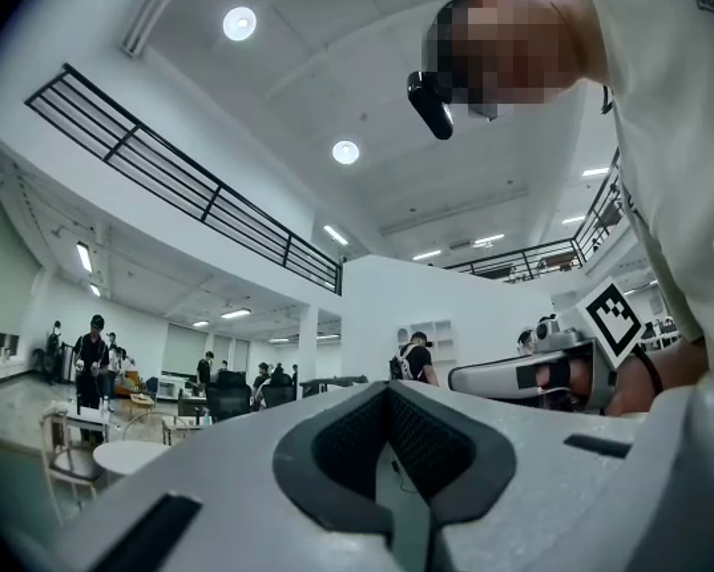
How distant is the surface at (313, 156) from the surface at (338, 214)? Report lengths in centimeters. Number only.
160.2
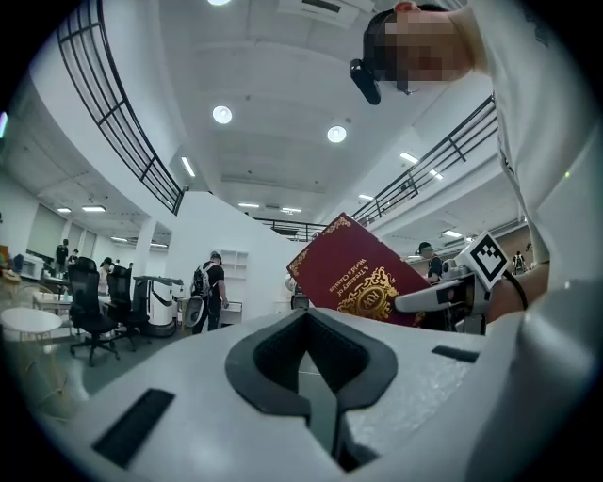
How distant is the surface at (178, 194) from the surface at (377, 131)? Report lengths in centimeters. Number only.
672.9
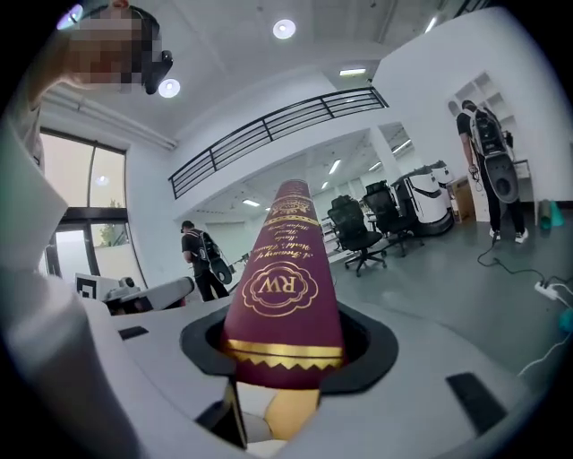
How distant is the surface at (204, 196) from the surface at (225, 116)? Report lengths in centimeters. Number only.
225.2
